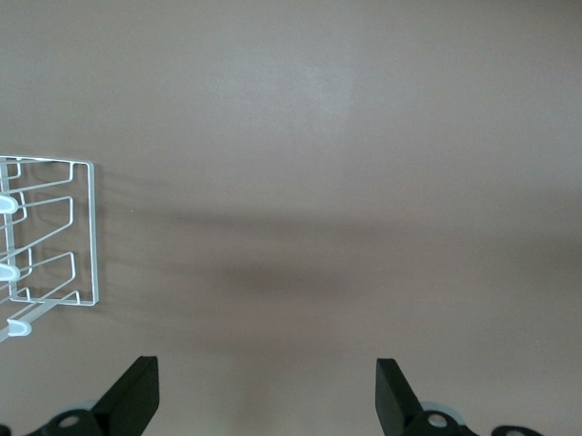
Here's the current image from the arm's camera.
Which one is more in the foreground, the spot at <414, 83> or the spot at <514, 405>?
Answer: spot at <414, 83>
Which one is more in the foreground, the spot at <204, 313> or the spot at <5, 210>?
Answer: spot at <5, 210>
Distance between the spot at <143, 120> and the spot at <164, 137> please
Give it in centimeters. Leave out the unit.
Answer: 3.8
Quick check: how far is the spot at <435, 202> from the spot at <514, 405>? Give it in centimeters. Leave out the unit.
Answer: 39.2
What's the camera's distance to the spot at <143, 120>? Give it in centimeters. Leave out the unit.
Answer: 53.9
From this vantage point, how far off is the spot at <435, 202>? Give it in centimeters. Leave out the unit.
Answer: 56.1
